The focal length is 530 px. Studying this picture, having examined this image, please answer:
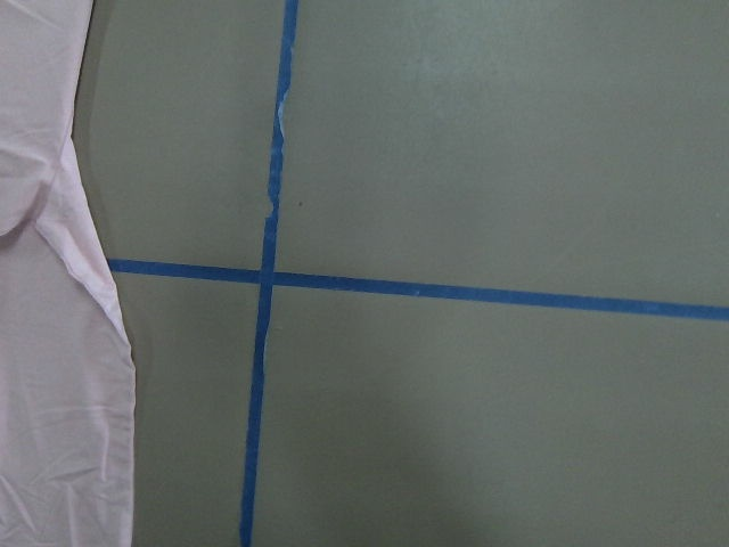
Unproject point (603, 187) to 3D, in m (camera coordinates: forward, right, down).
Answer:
(0.382, 0.172, -0.061)

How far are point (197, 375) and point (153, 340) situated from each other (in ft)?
0.142

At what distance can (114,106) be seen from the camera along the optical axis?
15.85 inches

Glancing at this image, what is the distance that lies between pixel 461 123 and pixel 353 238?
0.381ft

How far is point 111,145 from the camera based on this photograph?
402mm

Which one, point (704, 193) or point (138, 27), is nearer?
point (704, 193)

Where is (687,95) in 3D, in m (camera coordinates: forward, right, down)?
(0.380, 0.233, -0.128)

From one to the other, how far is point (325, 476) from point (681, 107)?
0.375m

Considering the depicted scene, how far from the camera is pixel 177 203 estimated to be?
39.9 centimetres

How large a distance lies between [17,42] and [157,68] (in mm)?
113

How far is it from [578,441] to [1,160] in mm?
481

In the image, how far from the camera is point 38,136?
39.9 centimetres

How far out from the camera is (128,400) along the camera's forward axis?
0.398m

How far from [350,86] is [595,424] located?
0.306 m

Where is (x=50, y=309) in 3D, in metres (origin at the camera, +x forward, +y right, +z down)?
(0.402, -0.241, 0.029)

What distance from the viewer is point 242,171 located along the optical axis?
39.6 cm

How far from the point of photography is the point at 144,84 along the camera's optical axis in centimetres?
40.1

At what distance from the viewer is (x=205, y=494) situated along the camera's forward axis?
395 mm

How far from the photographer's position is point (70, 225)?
393 mm
